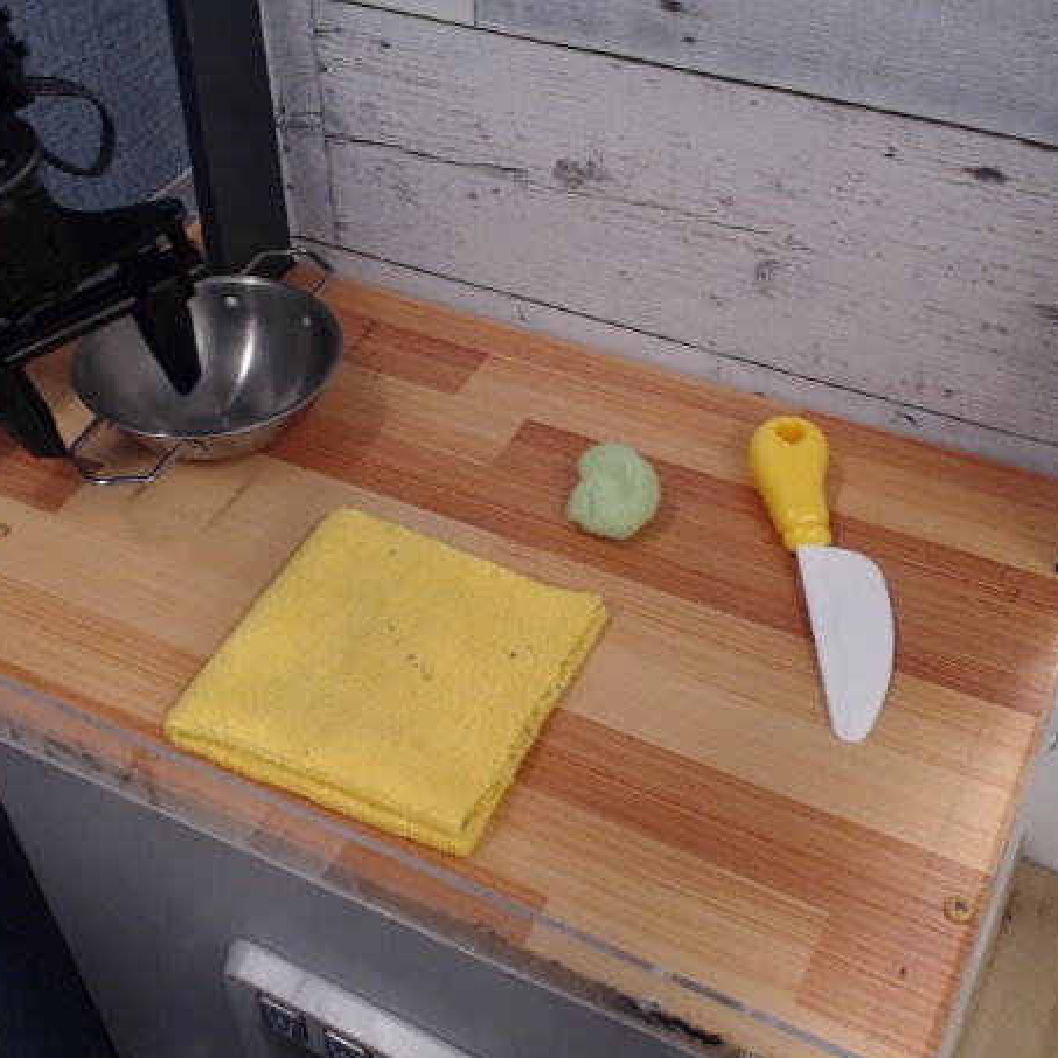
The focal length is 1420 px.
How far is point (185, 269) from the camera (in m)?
0.48
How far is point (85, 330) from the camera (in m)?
0.48
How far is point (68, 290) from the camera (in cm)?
45.8
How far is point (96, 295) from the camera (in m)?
0.48
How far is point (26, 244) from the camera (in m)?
0.44
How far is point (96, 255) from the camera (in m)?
0.46
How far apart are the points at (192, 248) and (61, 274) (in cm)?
4.8
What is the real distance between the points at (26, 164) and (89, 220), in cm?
5.3
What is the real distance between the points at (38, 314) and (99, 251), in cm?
3.4
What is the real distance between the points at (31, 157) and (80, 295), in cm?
6.5
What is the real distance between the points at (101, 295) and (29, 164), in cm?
6.4
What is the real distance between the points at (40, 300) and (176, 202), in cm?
5.6
